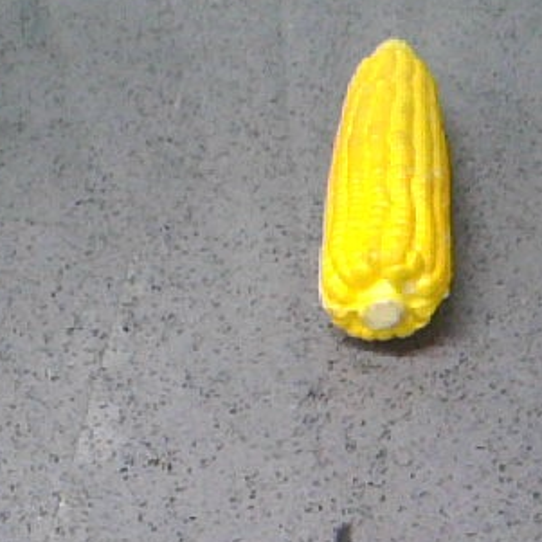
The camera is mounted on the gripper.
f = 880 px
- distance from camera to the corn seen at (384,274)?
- 31.2 centimetres
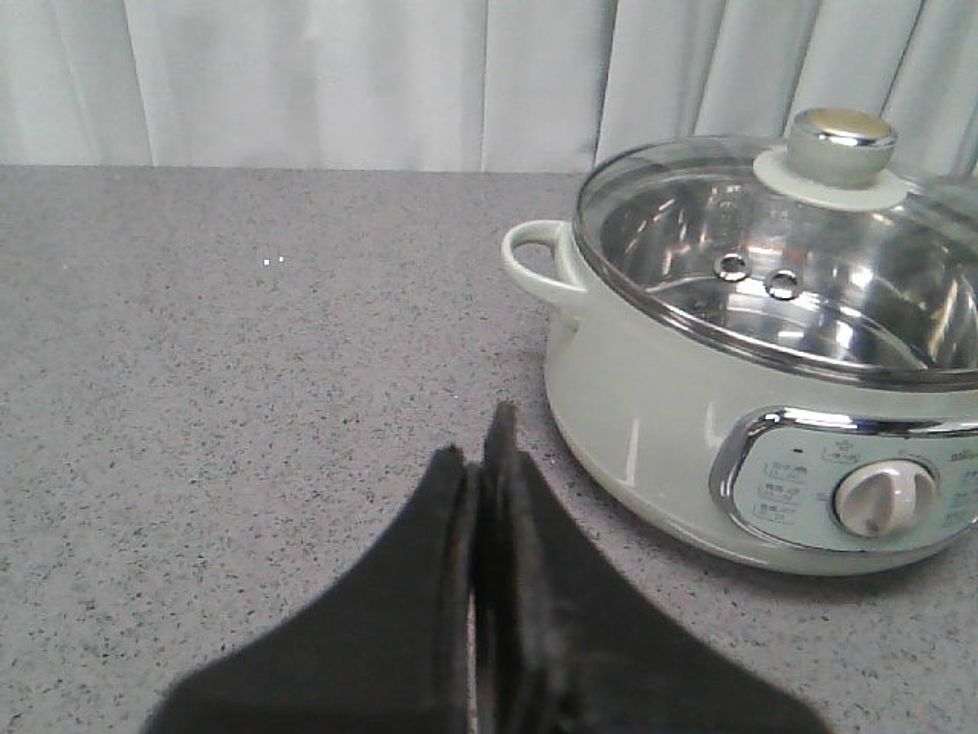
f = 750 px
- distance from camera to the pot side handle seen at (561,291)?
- 35.7 centimetres
